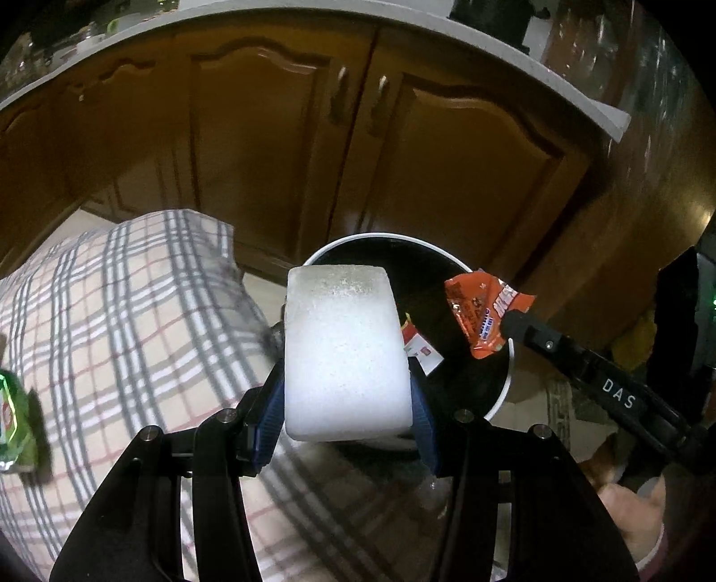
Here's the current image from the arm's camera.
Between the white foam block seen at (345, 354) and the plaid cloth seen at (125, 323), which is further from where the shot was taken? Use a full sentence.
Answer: Between the plaid cloth seen at (125, 323) and the white foam block seen at (345, 354), the more distant from the lens is the plaid cloth.
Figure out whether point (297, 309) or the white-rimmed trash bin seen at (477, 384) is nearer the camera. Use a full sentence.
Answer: Depth-wise, of the white-rimmed trash bin seen at (477, 384) and point (297, 309), the nearer is point (297, 309).
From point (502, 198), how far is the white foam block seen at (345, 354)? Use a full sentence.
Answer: The distance of point (502, 198) from the white foam block seen at (345, 354) is about 20.6 inches.
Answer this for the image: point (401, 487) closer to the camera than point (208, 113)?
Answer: Yes
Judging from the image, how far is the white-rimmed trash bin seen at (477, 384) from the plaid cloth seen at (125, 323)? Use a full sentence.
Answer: The actual distance between the white-rimmed trash bin seen at (477, 384) and the plaid cloth seen at (125, 323) is close to 12.5 inches.
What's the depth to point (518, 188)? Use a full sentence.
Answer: The estimated depth of point (518, 188) from the camera is 17.0 inches.
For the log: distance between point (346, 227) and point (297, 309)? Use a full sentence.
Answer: Point (346, 227) and point (297, 309) sit about 20.8 inches from each other.
